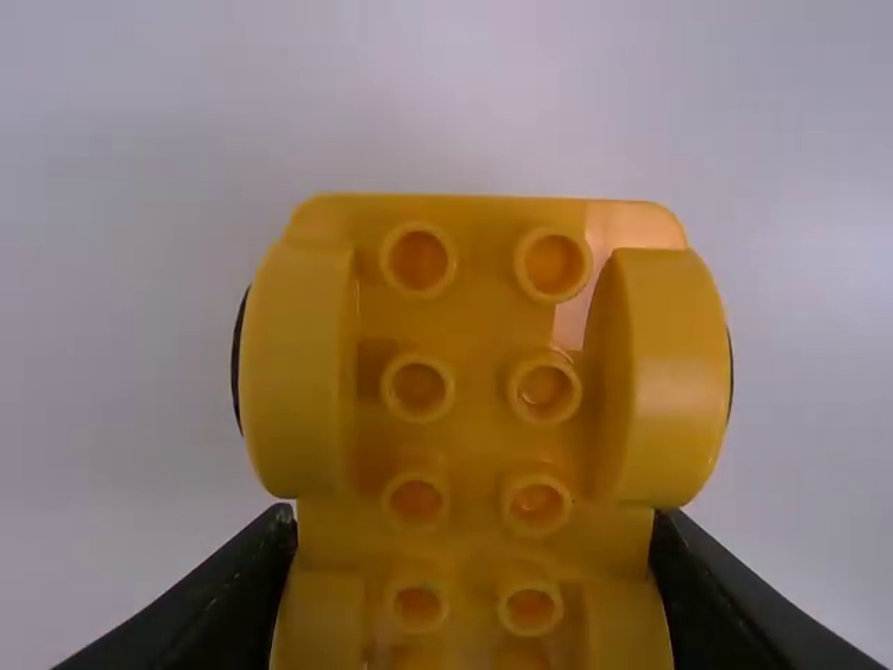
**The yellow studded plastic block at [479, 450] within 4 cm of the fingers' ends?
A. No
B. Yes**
B.

